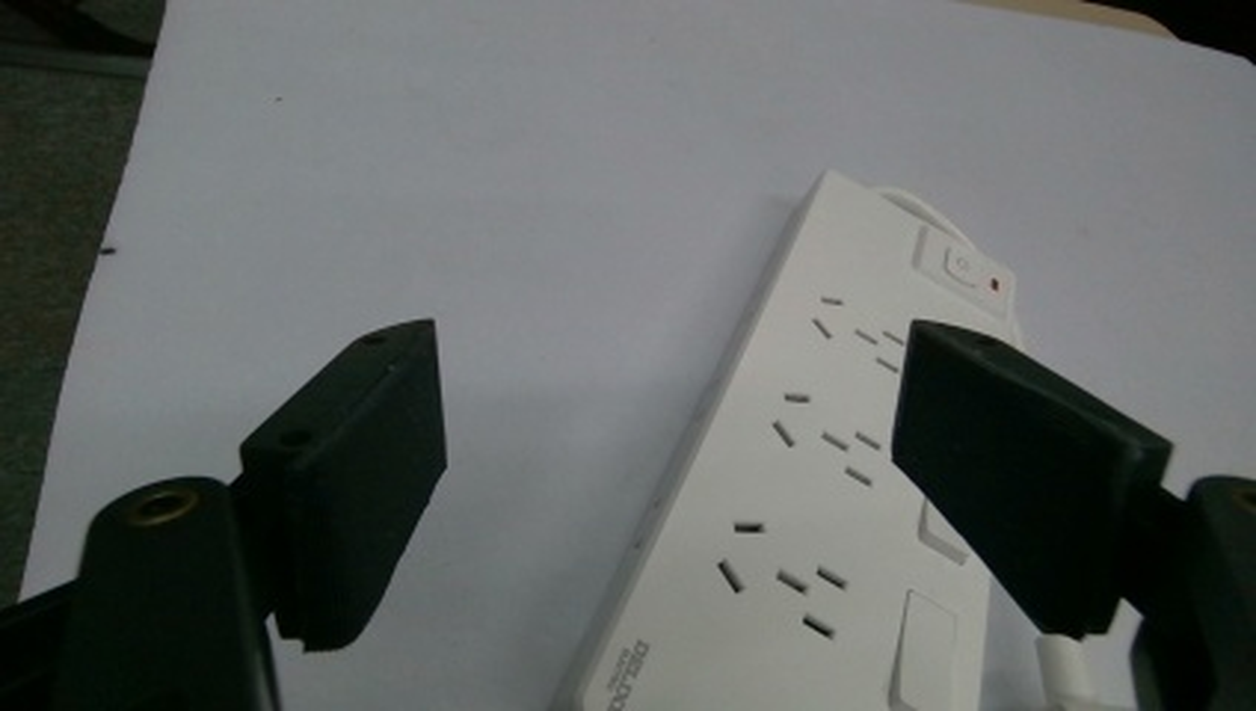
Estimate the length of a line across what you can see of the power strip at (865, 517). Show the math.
Real span ≈ 8.6 cm
Opposite edges: (694, 433), (988, 578)
Apparent span = √((988 − 694)² + (578 − 433)²) = 328 px
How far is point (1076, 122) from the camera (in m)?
0.402
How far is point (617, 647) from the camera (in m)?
0.134
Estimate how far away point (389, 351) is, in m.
0.090
